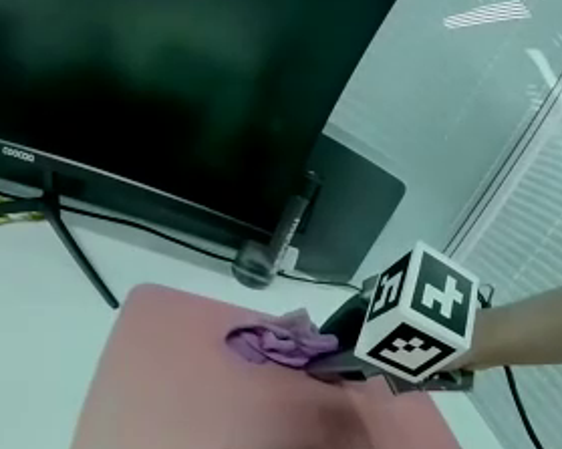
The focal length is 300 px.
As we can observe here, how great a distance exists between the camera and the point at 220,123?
332mm

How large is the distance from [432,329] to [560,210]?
0.547 m

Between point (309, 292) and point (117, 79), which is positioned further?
point (309, 292)

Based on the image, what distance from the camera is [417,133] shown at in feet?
1.868

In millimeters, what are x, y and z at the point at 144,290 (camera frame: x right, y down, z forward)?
(-171, 75, 367)

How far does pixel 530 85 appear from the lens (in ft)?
1.778

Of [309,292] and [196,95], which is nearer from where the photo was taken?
[196,95]

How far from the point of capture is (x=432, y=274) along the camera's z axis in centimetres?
20.2

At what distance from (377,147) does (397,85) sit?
12.1cm

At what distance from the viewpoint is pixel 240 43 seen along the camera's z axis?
0.310 m

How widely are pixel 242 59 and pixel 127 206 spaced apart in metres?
0.319

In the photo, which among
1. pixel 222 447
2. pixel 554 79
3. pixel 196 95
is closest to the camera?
pixel 222 447

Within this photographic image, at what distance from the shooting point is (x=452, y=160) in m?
0.592

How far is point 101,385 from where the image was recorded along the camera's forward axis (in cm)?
22.4

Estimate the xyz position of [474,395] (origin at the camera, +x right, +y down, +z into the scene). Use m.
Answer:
(0.382, 0.328, 0.455)

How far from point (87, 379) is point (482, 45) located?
31.14 inches

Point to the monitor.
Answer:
[127,45]

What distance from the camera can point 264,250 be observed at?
0.467 metres
